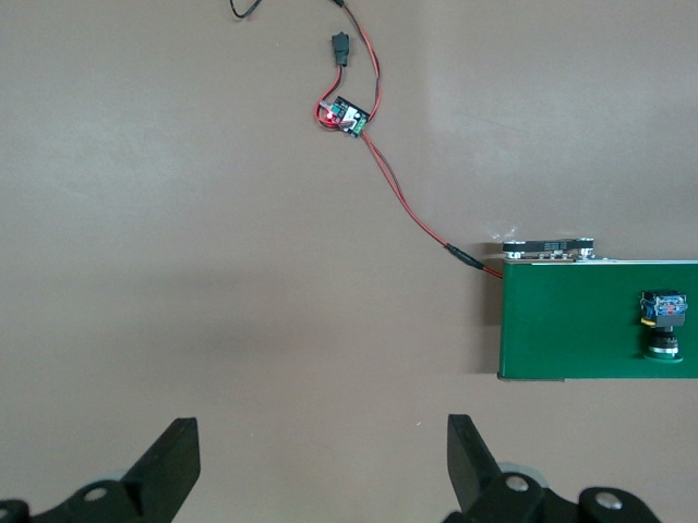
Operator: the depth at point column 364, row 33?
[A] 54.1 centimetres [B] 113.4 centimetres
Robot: [A] 54.1 centimetres
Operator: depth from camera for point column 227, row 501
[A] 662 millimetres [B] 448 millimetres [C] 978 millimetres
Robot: [A] 662 millimetres
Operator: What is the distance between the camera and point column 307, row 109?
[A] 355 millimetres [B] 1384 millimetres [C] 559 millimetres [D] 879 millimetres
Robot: [C] 559 millimetres
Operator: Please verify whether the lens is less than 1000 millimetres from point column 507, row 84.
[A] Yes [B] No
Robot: [A] Yes
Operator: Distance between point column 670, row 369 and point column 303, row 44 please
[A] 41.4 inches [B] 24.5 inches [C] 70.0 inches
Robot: [B] 24.5 inches
